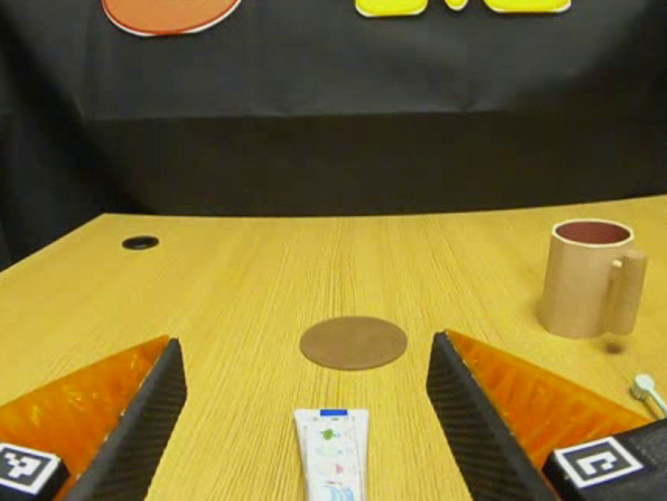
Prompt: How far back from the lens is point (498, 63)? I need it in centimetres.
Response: 67.1 centimetres

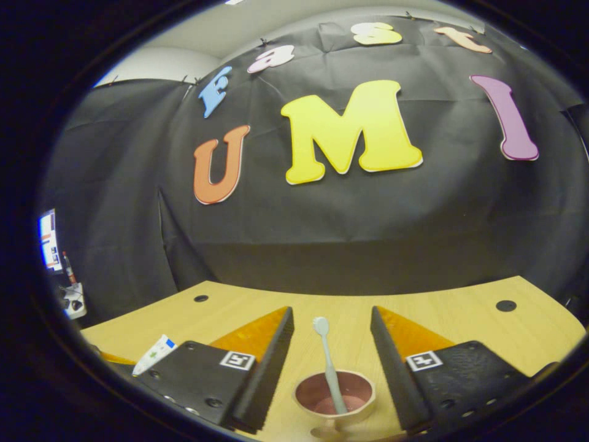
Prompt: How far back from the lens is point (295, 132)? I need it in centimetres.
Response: 49.5 centimetres

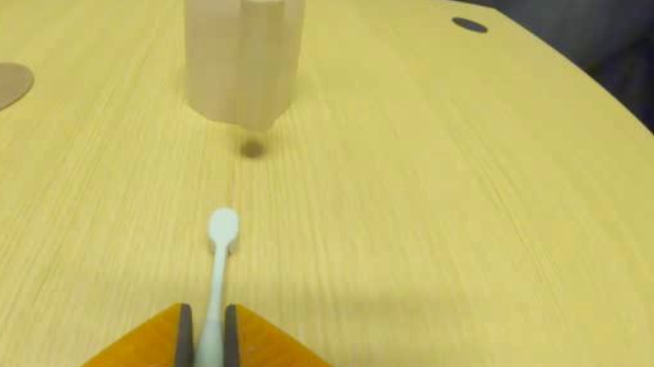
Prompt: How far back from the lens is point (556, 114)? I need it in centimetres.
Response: 37.3 centimetres

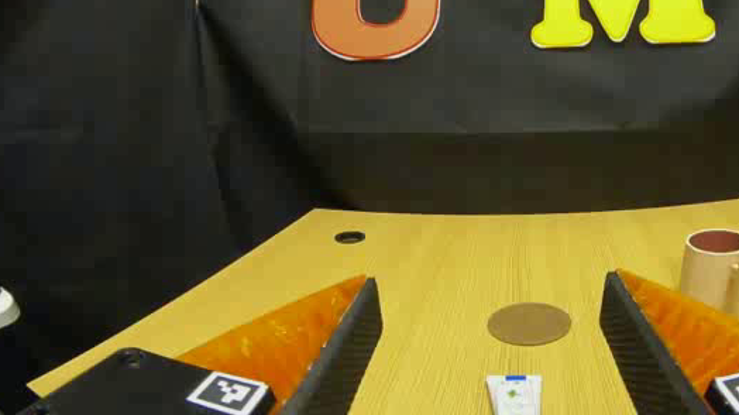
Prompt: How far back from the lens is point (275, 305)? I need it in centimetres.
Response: 54.0 centimetres

